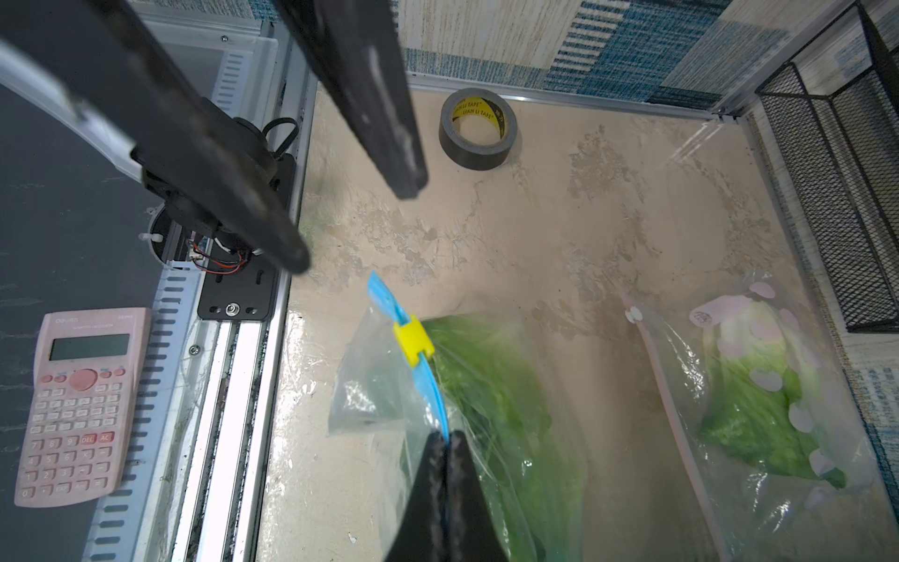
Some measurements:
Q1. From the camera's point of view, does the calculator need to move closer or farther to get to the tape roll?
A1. Farther

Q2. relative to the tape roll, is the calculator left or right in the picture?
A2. Left

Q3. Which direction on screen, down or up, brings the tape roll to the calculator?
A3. Down

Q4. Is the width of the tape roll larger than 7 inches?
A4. No

